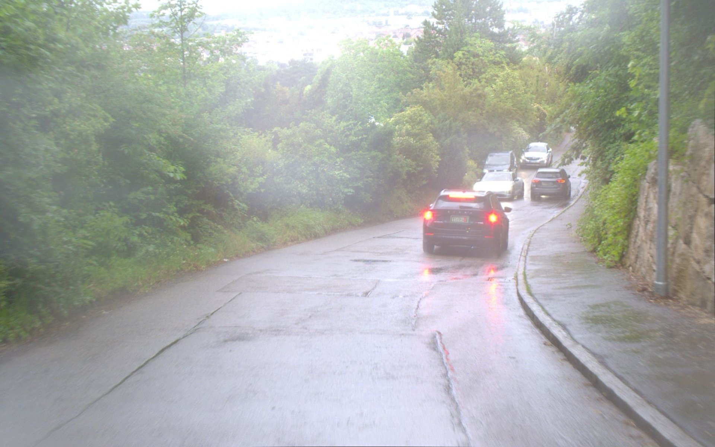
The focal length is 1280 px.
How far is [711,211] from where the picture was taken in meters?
14.3

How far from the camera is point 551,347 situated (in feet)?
41.4

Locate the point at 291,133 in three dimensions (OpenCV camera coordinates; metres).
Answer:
(-1.74, -2.33, 35.17)

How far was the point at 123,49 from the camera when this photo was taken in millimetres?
21300

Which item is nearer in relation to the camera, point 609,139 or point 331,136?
point 609,139

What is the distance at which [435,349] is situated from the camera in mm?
12610

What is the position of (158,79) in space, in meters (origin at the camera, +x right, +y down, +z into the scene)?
(-3.26, -2.29, 21.17)

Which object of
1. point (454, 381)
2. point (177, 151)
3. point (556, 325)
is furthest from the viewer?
point (177, 151)

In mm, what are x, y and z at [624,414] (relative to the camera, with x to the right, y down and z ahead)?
(1863, 1342, 8820)

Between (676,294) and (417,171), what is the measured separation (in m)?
30.9

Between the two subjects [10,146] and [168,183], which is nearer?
[10,146]

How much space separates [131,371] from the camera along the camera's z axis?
10668 millimetres

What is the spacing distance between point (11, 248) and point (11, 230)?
0.44m

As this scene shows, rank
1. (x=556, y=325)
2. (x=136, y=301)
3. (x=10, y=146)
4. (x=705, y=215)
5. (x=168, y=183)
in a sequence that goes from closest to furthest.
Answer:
(x=10, y=146) → (x=556, y=325) → (x=705, y=215) → (x=136, y=301) → (x=168, y=183)

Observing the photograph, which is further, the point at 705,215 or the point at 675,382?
the point at 705,215

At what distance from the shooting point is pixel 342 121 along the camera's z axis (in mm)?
41104

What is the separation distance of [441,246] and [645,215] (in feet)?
25.3

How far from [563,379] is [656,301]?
5188 mm

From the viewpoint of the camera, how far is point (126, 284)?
56.7 feet

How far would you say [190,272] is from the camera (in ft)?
71.6

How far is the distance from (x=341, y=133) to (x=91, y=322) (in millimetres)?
25202

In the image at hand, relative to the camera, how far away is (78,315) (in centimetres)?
1460

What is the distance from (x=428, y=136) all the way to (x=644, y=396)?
41.3 meters
